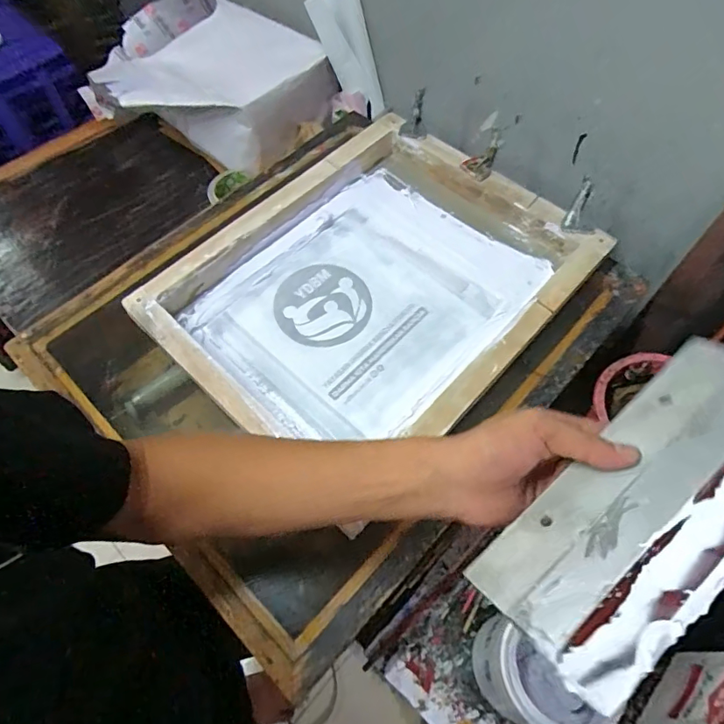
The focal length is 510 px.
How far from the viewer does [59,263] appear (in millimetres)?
813

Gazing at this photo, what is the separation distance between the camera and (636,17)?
58.8 centimetres

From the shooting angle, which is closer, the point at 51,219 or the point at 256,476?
the point at 256,476

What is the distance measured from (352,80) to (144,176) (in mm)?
444

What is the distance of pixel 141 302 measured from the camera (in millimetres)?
551

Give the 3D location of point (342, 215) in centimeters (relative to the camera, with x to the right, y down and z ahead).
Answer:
(-2.8, -19.8, 67.5)

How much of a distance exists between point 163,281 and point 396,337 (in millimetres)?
276

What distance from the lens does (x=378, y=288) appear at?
624 mm

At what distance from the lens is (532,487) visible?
0.371 meters

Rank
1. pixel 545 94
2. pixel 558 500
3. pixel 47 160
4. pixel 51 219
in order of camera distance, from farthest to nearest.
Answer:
pixel 47 160, pixel 51 219, pixel 545 94, pixel 558 500

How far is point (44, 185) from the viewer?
0.933 m

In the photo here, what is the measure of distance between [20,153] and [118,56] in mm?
295

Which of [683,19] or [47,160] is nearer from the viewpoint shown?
[683,19]

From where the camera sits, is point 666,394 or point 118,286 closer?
point 666,394

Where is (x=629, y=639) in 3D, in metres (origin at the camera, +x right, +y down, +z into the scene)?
(0.136, 0.142, 0.271)

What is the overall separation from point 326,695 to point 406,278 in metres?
1.054

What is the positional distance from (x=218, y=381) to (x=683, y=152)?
62.6 centimetres

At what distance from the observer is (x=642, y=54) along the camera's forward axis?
0.607 m

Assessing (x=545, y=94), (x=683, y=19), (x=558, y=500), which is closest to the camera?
(x=558, y=500)

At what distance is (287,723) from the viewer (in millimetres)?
1170

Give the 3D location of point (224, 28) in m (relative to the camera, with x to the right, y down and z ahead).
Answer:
(-0.263, -0.636, 0.932)

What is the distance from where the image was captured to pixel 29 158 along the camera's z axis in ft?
3.213

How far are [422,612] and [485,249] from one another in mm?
445
